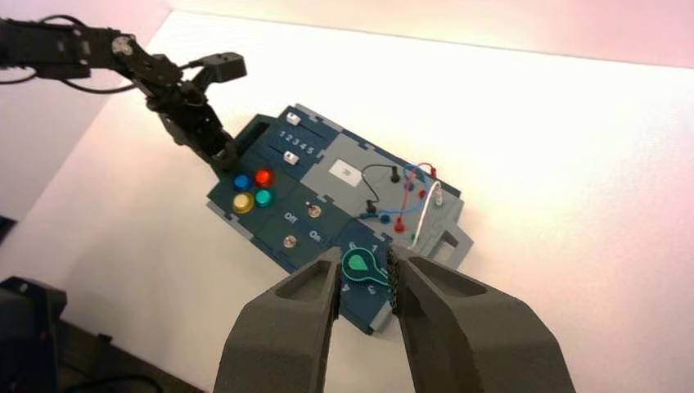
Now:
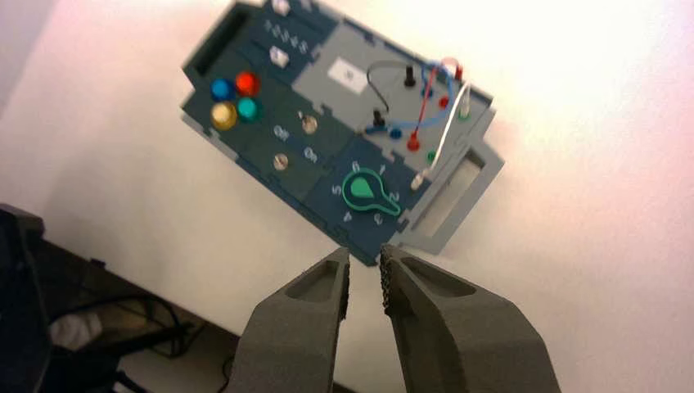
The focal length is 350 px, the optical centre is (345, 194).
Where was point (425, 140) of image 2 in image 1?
[409, 224]
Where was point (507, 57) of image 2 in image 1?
[471, 160]
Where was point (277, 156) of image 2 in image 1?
[288, 237]
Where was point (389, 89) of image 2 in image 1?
[378, 184]
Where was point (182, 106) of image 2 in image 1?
[209, 195]
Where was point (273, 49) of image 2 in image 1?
[286, 151]
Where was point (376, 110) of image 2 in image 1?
[368, 200]
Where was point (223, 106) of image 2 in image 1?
[243, 196]
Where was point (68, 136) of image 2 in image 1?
[93, 219]
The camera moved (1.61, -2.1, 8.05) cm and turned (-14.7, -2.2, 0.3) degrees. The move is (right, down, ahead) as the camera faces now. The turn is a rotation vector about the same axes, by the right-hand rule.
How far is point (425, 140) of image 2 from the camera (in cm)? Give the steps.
In image 1: (409, 224)
Lens distortion: small
Without the rotation = (409, 224) rotated by (14.7, 2.2, -0.3) degrees = (424, 133)
Shift in y = 133 - 140 = -7 px, too small to triangulate
Depth ≈ 36.6 cm
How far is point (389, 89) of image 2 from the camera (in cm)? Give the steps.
In image 1: (378, 184)
Lens distortion: small
Without the rotation = (378, 184) rotated by (14.7, 2.2, -0.3) degrees = (393, 91)
Shift in x = 393 - 389 = 4 px, too small to triangulate
Depth ≈ 38.5 cm
